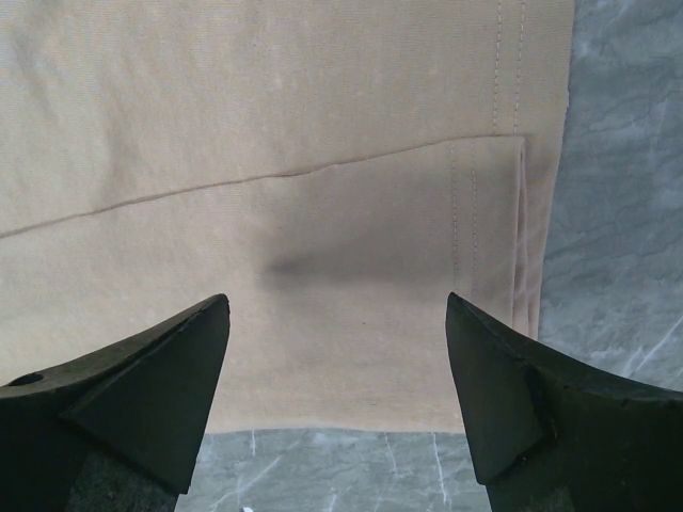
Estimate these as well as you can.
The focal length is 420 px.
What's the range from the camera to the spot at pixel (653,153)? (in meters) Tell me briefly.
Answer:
0.140 m from the camera.
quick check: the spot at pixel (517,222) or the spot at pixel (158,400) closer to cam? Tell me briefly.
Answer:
the spot at pixel (158,400)
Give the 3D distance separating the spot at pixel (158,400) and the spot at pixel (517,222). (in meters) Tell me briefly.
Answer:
About 0.129 m apart.
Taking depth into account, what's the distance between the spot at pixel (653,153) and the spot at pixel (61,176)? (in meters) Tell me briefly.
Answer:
0.218 m
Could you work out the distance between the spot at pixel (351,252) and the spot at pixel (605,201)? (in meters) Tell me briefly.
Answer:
Around 0.094 m, point to point.
